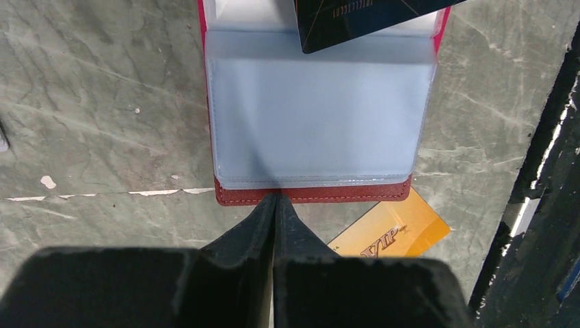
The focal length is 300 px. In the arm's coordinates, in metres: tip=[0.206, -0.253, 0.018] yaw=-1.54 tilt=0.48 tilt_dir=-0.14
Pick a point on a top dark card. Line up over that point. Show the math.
Top dark card: at (335, 20)
Going straight down, the gripper lands at: (276, 190)
Offset right in the image ≈ 0.022 m
Offset up in the image ≈ 0.081 m
Image right, in the arm's axes = (cos(yaw), sin(yaw)) = (cos(-1.54), sin(-1.54)) = (0.031, -1.000)
Image up, in the arm's axes = (-sin(yaw), cos(yaw)) = (1.000, 0.031)
Move = offset right × image right + offset up × image up = 0.022 × (0.031, -1.000) + 0.081 × (1.000, 0.031) = (0.082, -0.019) m
Target = tip + move = (0.206, -0.253) + (0.082, -0.019) = (0.288, -0.272) m
Distance to move = √(0.082² + (-0.019)²) = 0.084 m
Lined up to begin with (within 0.02 m)? 0.084 ≥ 0.02, so no
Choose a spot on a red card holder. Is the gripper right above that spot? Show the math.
Red card holder: at (377, 193)
Going straight down, the gripper lands at: (276, 190)
Offset right in the image ≈ 0.054 m
Offset up in the image ≈ 0.000 m
Image right, in the arm's axes = (cos(yaw), sin(yaw)) = (cos(-1.54), sin(-1.54)) = (0.031, -1.000)
Image up, in the arm's axes = (-sin(yaw), cos(yaw)) = (1.000, 0.031)
Move = offset right × image right + offset up × image up = 0.054 × (0.031, -1.000) + 0.000 × (1.000, 0.031) = (0.002, -0.054) m
Target = tip + move = (0.206, -0.253) + (0.002, -0.054) = (0.208, -0.307) m
Distance to move = √(0.002² + (-0.054)²) = 0.054 m
Lined up (within 0.02 m)? 0.054 ≥ 0.02, so no
